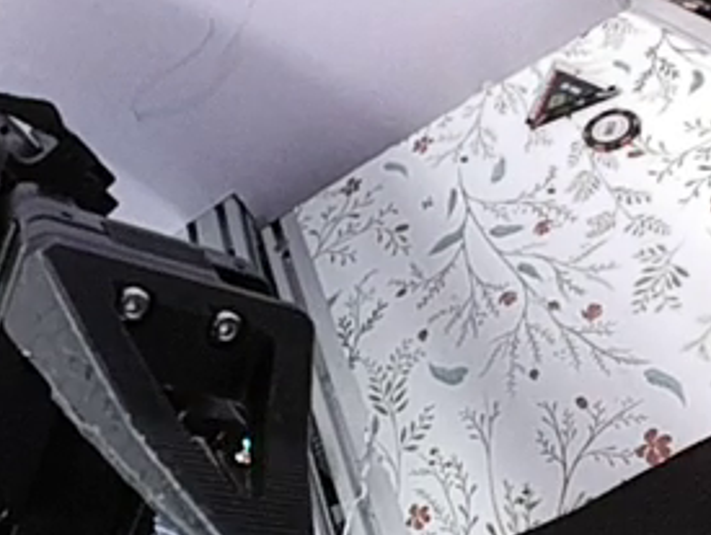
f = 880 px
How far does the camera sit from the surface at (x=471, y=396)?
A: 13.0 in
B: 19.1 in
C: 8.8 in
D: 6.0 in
B
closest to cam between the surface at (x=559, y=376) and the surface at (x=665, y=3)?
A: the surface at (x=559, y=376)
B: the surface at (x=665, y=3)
A
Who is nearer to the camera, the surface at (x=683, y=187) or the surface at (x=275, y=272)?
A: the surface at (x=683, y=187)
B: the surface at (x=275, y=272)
A
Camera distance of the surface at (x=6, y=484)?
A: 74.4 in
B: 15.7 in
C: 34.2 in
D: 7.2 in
D
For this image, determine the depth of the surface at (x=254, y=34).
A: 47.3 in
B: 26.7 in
B
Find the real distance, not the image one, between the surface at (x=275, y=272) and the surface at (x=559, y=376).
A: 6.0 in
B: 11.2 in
B
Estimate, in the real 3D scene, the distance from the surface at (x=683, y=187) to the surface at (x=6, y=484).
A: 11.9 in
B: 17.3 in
B
